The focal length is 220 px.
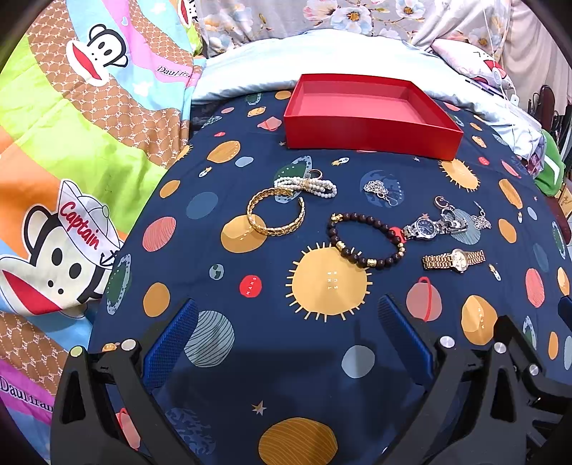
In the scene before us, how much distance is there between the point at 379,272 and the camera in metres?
0.170

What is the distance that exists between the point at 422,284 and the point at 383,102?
1.245 feet

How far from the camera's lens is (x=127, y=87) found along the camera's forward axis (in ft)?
1.082

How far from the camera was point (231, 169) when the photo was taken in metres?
0.273

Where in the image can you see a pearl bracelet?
[307, 185]

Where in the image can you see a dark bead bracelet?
(366, 240)

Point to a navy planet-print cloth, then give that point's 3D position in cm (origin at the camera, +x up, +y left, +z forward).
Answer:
[250, 361], at (-9.5, 2.6, 14.0)

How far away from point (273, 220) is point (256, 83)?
0.379 metres

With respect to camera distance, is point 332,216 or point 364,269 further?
point 332,216

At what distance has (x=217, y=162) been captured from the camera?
11.33 inches

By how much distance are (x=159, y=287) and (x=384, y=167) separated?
0.916 feet

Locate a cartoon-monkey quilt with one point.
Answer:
[72, 143]

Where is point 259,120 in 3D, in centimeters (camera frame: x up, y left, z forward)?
(20.0, 4.8, 35.2)

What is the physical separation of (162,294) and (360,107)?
0.424 metres

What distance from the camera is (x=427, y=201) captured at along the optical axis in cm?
20.5

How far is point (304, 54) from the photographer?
22.26 inches

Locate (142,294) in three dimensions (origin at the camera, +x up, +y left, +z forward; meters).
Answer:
(-0.062, 0.144, 0.180)

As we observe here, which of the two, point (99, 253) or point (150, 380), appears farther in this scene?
point (99, 253)

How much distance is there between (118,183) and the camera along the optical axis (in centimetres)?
27.7

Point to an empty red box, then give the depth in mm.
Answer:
(372,118), 219 mm

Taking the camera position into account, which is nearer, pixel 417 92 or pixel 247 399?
pixel 247 399

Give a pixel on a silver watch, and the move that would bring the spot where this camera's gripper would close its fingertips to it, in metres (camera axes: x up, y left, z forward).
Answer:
(427, 226), offset (0.041, -0.137, 0.051)

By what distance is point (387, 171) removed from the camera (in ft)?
0.764
